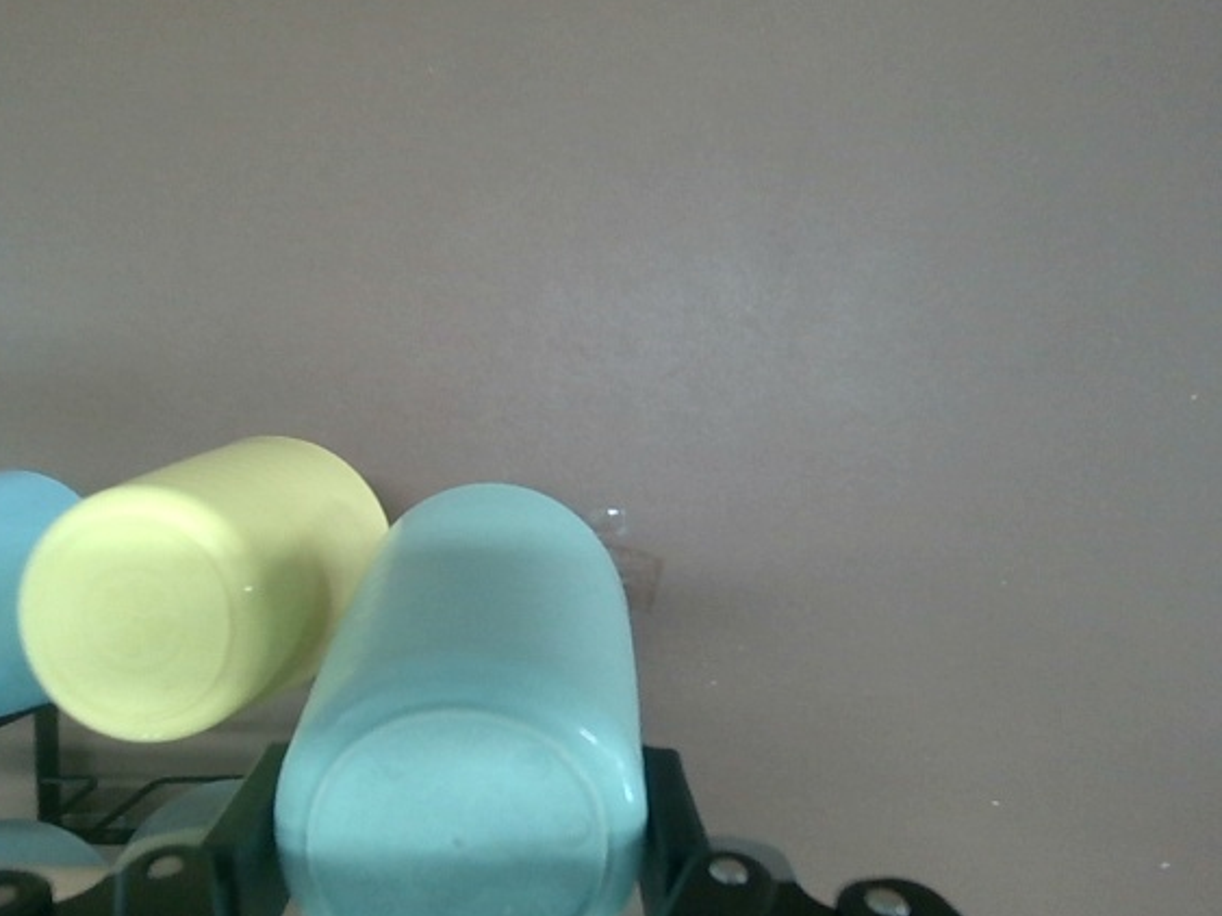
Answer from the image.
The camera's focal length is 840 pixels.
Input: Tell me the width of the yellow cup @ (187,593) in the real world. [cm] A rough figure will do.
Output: 5
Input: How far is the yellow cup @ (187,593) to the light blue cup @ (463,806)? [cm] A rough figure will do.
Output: 8
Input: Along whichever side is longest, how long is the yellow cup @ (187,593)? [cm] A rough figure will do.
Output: 10
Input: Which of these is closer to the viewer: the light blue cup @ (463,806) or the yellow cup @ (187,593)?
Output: light blue cup
